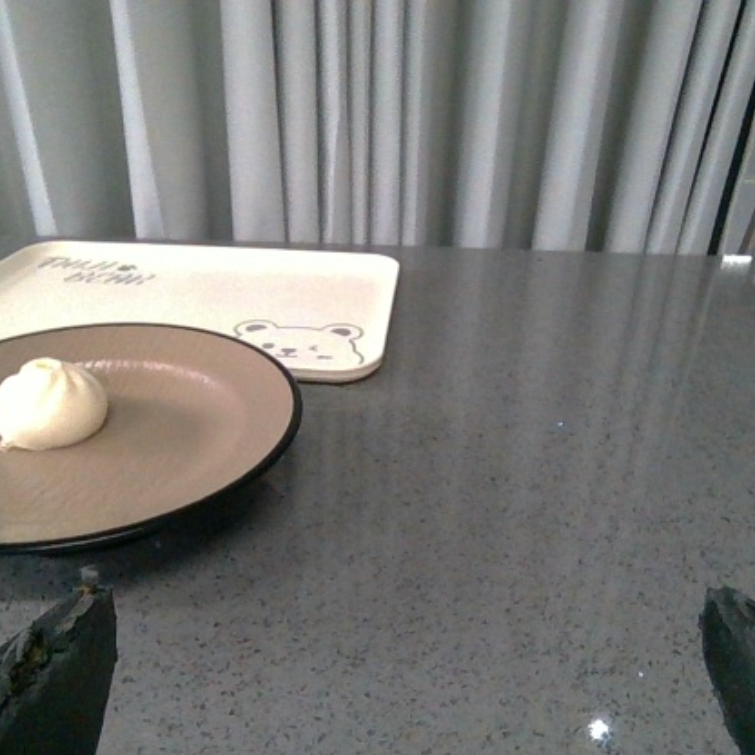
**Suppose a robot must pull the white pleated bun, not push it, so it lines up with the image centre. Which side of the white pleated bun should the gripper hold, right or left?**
Right.

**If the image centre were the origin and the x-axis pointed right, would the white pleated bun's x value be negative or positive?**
Negative.

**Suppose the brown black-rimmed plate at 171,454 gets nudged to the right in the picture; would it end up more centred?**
Yes.

